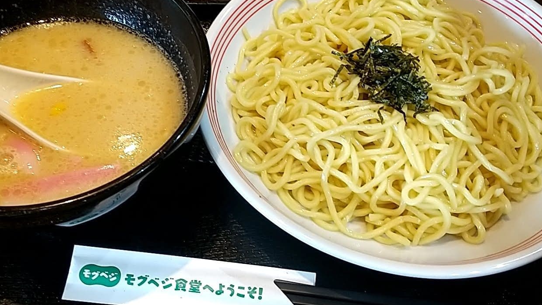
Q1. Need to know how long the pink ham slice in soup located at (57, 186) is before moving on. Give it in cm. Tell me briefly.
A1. Maybe 6.4 centimeters.

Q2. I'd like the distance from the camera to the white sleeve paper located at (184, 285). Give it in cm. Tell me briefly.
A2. Somewhere near 35.7 centimeters.

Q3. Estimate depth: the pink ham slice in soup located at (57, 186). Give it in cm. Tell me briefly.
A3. 34.8 centimeters from the camera.

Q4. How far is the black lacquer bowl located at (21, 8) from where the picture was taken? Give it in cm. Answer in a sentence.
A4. The camera is 40.2 centimeters from the black lacquer bowl located at (21, 8).

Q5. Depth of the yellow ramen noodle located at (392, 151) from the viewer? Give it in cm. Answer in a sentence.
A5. I'd estimate 39.2 centimeters.

